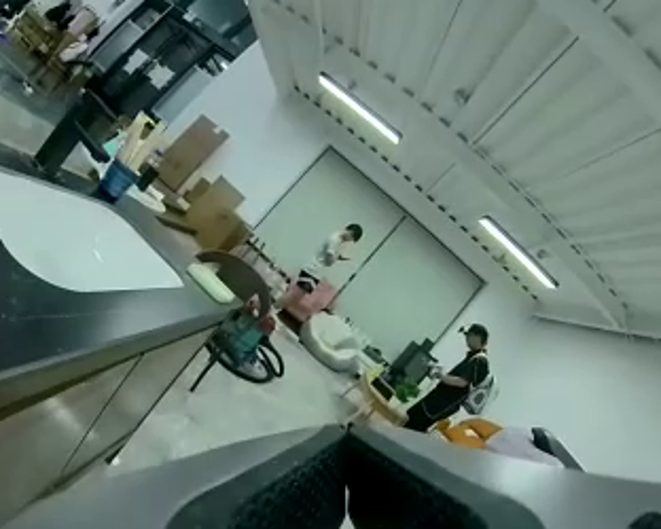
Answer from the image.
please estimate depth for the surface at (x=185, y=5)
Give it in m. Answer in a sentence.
The picture puts the surface at (x=185, y=5) at a depth of 5.35 m.
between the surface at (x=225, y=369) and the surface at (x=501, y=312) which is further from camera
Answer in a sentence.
When the surface at (x=225, y=369) and the surface at (x=501, y=312) are compared by camera distance, the farther is the surface at (x=501, y=312).
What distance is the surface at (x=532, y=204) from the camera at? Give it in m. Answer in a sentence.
Seen from the camera, the surface at (x=532, y=204) lies at a depth of 2.91 m.
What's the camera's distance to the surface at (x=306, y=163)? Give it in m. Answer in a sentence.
The camera sees the surface at (x=306, y=163) at a depth of 5.07 m.
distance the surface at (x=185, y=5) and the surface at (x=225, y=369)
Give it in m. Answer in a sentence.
The segment joining the surface at (x=185, y=5) and the surface at (x=225, y=369) has a length of 7.35 m.
